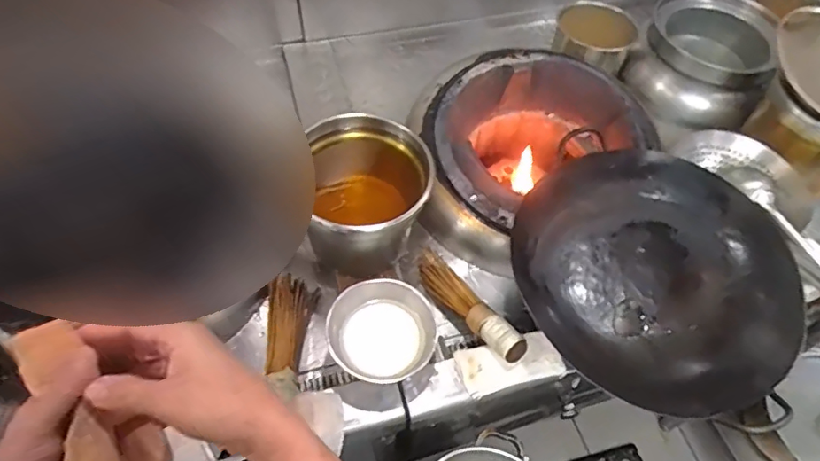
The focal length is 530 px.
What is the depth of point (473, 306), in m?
0.906
